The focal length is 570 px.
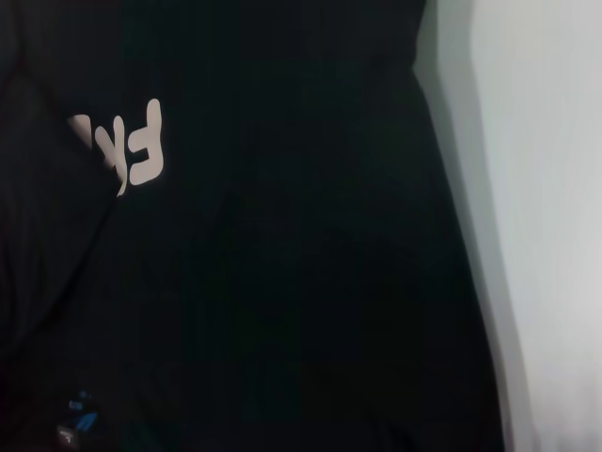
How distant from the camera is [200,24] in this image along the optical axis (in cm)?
31.6

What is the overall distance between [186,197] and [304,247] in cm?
8.8

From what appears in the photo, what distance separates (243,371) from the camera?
10.70 inches

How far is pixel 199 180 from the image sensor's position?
0.304 metres

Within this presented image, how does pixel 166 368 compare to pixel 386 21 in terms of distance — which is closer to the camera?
pixel 386 21

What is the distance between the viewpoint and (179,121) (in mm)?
320

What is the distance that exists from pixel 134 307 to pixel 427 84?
20.8 cm

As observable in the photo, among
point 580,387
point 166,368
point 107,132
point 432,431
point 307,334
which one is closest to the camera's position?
point 580,387

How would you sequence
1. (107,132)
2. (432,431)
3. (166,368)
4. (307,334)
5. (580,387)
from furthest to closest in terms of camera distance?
(107,132) > (166,368) > (307,334) > (432,431) > (580,387)

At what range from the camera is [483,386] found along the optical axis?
0.655 feet

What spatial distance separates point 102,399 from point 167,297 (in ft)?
0.272

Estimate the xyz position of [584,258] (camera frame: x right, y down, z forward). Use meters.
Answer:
(0.089, 0.010, 0.185)

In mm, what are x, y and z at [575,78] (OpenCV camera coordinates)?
(89, -50, 191)

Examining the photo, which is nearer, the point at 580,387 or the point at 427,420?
the point at 580,387

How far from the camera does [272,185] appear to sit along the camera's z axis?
271 millimetres

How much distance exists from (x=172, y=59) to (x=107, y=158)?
0.079 meters

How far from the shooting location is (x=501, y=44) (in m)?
0.208

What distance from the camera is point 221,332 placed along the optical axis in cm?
28.3

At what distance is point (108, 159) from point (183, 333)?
130mm

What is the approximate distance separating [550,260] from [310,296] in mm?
101

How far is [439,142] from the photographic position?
22.0 cm

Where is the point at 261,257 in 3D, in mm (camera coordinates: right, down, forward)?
(-21, 14, 271)

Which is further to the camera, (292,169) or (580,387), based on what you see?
(292,169)
